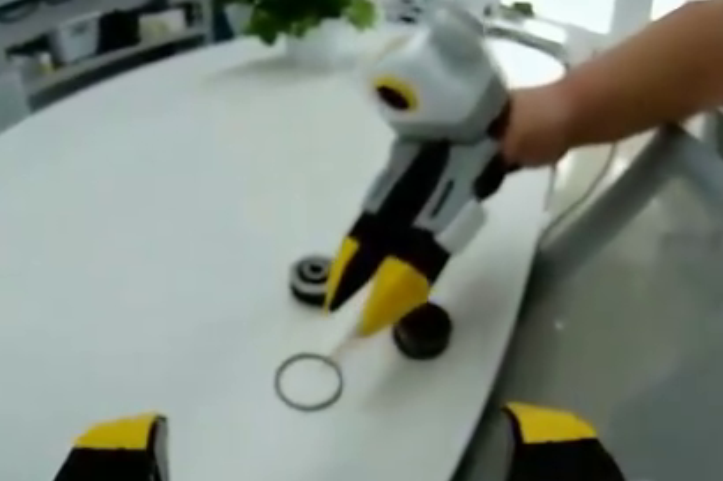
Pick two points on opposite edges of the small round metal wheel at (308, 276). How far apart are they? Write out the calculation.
True size ~ 3.9 cm
Edges: (304, 303), (312, 256)
Size in the image = sqrt((312 - 304)**2 + (303 - 256)**2) = 48 px
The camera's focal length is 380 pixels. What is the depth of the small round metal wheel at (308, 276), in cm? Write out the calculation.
Depth = focal length * true size / size in the image = 380 * 3.9 / 48 = 30.9 cm
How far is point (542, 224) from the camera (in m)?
0.377
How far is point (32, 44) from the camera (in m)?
1.613
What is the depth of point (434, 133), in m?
0.217
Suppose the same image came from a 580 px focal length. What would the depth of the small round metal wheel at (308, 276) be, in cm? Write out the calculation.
Depth = focal length * true size / size in the image = 580 * 3.9 / 48 = 47.1 cm
